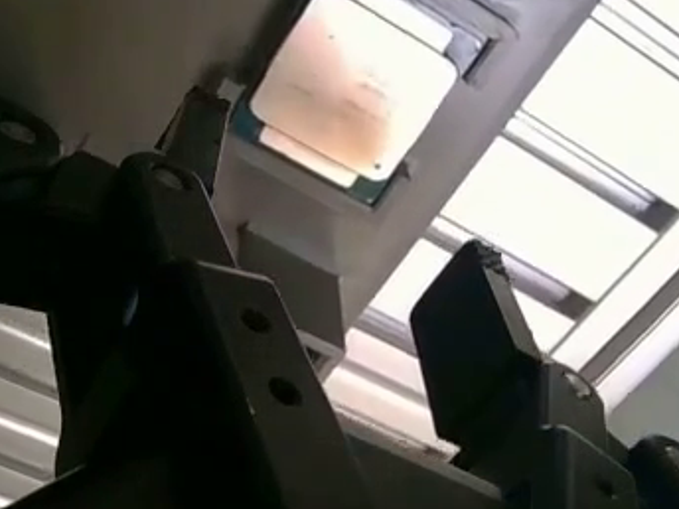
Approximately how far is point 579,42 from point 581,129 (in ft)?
0.086

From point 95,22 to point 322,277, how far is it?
0.095 metres

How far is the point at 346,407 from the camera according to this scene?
278mm

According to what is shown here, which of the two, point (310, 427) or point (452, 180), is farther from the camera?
point (452, 180)

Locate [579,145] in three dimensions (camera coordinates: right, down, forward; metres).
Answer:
(0.070, -0.032, 0.232)

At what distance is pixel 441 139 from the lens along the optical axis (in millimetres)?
217

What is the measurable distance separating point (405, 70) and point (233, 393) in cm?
13.4

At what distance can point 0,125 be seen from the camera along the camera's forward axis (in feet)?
0.339

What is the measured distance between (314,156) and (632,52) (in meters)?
0.094

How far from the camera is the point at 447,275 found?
155mm

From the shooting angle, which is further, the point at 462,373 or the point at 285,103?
the point at 285,103

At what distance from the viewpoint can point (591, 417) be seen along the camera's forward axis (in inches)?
4.66

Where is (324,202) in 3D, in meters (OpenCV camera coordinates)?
(-0.004, -0.014, 0.215)

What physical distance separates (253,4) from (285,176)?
0.148 ft

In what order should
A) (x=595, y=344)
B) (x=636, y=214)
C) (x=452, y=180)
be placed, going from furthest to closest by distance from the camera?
(x=595, y=344) > (x=636, y=214) > (x=452, y=180)

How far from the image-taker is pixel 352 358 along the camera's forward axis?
26.6 centimetres

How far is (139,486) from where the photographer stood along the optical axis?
73 millimetres

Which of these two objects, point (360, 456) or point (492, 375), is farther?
point (492, 375)

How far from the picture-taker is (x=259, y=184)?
0.221 meters

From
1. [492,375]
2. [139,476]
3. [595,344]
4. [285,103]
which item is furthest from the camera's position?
[595,344]

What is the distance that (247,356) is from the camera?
80 mm

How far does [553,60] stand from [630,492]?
0.457 feet

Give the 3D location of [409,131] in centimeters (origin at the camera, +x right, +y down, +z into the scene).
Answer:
(1.8, -3.2, 20.1)
